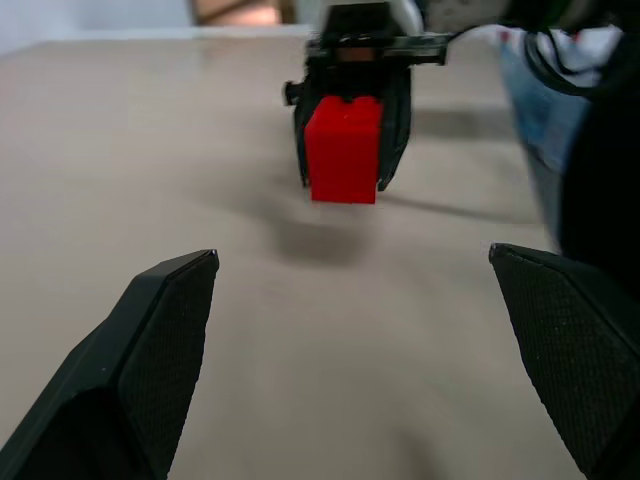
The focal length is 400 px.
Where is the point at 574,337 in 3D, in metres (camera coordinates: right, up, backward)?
(0.045, -0.017, -0.069)

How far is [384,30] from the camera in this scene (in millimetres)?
210

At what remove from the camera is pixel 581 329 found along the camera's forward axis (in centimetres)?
6.8

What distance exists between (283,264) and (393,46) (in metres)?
0.130

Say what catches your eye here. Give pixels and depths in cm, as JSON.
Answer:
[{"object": "red cube", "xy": [342, 149], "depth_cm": 18.4}]

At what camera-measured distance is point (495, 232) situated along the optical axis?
0.226 meters

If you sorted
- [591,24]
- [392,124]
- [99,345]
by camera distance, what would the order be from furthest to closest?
[591,24] > [392,124] > [99,345]

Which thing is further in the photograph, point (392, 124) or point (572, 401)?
point (392, 124)

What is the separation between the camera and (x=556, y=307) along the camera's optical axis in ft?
0.244

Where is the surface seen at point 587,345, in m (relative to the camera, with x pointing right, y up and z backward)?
(0.045, -0.018, -0.066)

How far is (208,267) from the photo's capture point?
9.6 cm

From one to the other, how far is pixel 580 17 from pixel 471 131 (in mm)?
102

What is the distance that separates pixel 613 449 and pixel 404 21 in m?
0.213

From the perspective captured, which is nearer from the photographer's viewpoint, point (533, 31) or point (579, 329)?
point (579, 329)

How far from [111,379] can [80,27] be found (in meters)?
1.039

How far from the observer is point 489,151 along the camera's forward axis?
303 millimetres

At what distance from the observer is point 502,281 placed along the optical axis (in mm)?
94

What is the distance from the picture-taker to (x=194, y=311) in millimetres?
84
